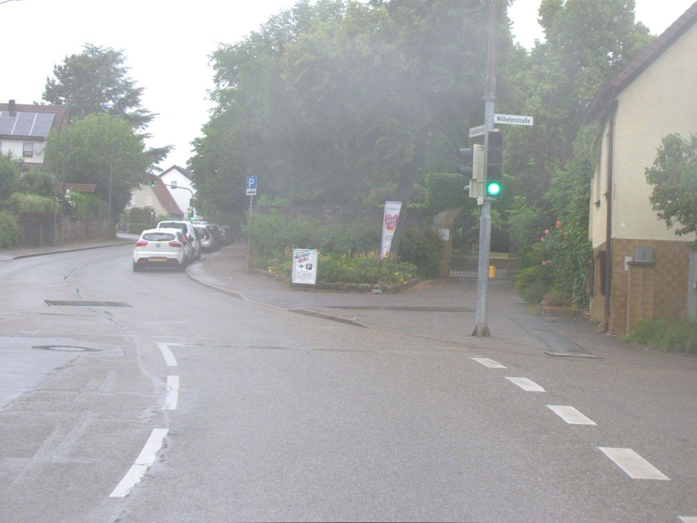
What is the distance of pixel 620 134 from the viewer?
28982mm

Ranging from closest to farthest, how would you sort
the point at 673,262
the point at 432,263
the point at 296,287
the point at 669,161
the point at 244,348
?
the point at 244,348 → the point at 669,161 → the point at 673,262 → the point at 296,287 → the point at 432,263

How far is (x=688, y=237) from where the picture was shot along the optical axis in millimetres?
26539

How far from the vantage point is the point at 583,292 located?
3352cm

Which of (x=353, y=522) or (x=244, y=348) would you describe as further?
(x=244, y=348)

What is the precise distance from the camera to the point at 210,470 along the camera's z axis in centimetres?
990

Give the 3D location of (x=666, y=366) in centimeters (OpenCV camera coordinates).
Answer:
(448, 147, 2107)

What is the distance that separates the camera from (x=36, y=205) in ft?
257

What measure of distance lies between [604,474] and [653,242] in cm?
1689

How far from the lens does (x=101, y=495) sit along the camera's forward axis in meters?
8.78

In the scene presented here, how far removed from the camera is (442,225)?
48288 millimetres

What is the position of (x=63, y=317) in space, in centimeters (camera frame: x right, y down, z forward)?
(-478, 93, 2505)

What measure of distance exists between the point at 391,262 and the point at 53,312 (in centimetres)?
1567

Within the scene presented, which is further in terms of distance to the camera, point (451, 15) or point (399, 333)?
point (451, 15)

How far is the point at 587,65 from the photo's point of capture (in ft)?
196

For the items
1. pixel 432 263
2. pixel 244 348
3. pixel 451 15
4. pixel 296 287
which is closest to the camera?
pixel 244 348

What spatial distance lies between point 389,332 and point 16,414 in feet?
43.9

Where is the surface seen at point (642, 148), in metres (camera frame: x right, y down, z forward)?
(5.26, -2.01, 26.71)

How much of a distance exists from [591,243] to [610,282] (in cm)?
141

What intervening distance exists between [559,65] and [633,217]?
33.6m

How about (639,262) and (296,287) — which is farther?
(296,287)

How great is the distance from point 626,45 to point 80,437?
51.4m

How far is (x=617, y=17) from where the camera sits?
59087mm
